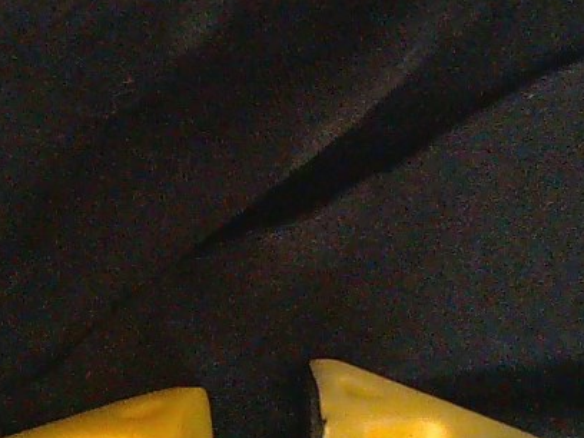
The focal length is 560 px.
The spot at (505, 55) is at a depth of 0.095 m.
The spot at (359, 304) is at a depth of 0.100 m.
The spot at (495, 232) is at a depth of 0.101 m.
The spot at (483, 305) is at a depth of 0.106 m.
